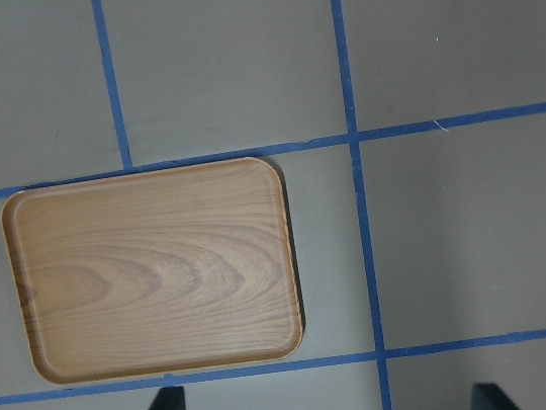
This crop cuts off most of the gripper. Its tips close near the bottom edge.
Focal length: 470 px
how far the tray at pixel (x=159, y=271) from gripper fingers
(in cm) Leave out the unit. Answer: 39.3
